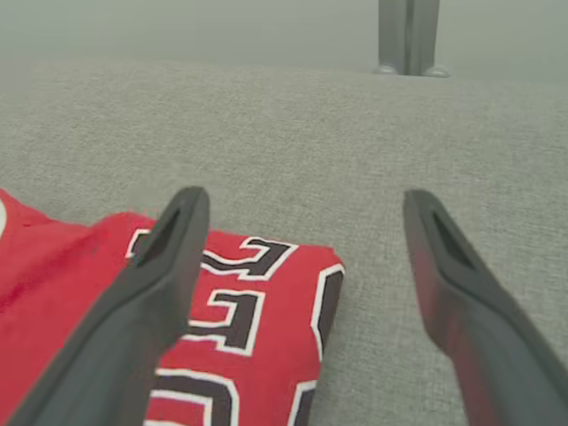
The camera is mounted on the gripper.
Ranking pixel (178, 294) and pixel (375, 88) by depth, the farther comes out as pixel (375, 88).
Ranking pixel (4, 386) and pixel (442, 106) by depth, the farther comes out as pixel (442, 106).
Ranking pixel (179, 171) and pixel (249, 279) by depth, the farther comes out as pixel (179, 171).
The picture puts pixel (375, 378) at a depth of 19cm.
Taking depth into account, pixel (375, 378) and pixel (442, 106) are 21cm apart.
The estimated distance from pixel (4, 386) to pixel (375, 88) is 30cm.
